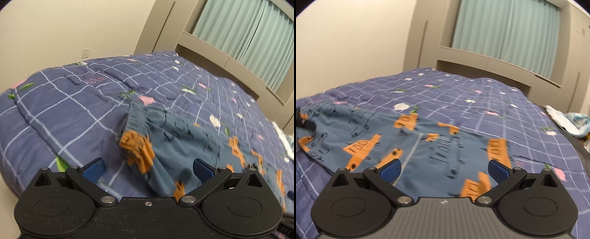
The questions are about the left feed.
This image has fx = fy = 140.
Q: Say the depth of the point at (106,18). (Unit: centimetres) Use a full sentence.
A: The distance from the camera to the point at (106,18) is 96.8 cm.
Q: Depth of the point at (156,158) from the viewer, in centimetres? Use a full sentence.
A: The distance between the lens and the point at (156,158) is 14.1 cm.
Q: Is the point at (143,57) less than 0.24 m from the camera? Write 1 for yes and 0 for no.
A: 0
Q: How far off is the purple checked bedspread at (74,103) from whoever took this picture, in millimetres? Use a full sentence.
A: From where the picture was taken, the purple checked bedspread at (74,103) is about 186 mm away.
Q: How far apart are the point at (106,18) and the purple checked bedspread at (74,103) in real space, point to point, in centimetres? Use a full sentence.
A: The purple checked bedspread at (74,103) lies at a distance from the point at (106,18) of about 131.0 cm.
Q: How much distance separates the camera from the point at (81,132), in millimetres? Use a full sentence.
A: Relative to the camera, the point at (81,132) sits at a depth of 159 mm.
